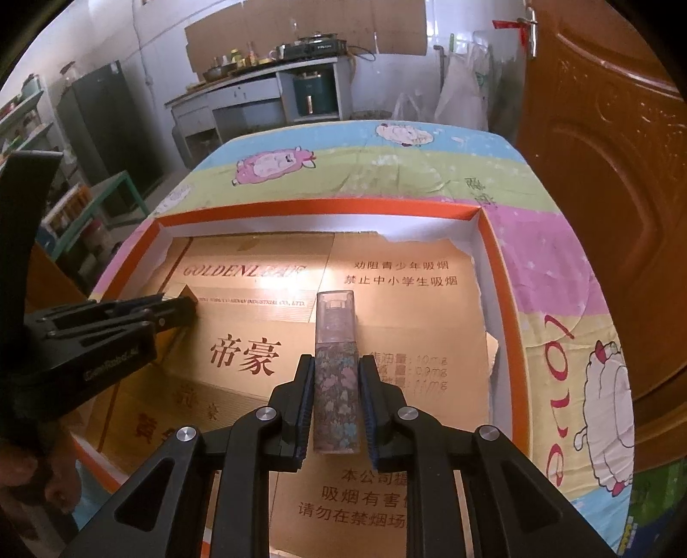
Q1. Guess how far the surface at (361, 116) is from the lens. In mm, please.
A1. approx. 1438 millimetres

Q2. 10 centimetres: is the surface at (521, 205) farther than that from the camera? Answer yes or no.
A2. yes

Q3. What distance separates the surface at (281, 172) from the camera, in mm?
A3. approx. 300 millimetres

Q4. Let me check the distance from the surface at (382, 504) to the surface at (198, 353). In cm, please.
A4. approx. 14.0 centimetres

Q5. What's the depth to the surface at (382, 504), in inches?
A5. approx. 3.8 inches

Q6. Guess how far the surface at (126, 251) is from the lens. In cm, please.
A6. approx. 24.9 centimetres

